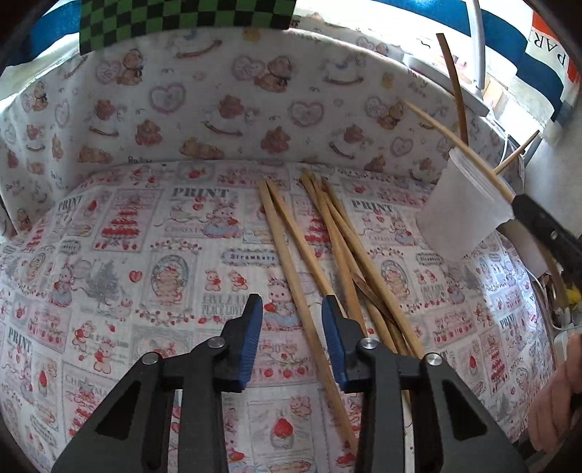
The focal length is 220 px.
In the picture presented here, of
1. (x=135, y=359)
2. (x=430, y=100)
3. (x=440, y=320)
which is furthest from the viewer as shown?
(x=430, y=100)

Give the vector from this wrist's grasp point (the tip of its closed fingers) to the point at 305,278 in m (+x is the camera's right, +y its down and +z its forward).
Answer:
(0.011, -0.010, 0.028)

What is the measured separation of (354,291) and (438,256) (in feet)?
0.42

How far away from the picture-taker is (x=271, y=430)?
0.09m

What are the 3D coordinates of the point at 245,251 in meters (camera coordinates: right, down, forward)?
(-0.033, 0.006, 0.162)

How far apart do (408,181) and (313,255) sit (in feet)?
0.70

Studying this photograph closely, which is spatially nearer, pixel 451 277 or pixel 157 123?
pixel 157 123

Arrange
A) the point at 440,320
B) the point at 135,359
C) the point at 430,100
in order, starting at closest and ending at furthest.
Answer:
the point at 135,359
the point at 440,320
the point at 430,100

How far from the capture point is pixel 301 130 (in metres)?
0.21

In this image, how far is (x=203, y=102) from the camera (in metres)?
0.16

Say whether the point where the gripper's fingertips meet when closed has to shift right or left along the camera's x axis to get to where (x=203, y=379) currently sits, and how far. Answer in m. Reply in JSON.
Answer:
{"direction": "left", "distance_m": 0.027}

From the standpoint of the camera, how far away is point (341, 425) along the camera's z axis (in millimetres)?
99

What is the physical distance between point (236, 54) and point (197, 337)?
0.694 feet

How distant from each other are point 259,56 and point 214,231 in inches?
6.02

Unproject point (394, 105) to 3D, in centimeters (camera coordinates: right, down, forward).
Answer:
(11.2, -14.8, 18.8)

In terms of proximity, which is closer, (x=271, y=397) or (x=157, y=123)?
(x=271, y=397)

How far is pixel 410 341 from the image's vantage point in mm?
128

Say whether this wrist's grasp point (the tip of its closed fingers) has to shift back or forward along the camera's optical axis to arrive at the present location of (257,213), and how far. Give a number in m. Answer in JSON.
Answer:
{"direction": "forward", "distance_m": 0.057}

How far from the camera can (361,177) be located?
0.834ft

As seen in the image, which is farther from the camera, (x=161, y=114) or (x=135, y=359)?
(x=161, y=114)

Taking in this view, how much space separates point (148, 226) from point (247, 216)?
8.4cm

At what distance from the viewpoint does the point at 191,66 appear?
0.13 meters

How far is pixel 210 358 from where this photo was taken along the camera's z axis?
6.6 cm

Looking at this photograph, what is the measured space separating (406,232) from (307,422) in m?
0.20

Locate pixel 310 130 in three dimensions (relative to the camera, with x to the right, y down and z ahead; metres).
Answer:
(0.022, -0.116, 0.210)

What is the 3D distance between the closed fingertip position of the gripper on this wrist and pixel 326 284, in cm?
3.5

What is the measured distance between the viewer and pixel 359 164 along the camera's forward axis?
10.07 inches
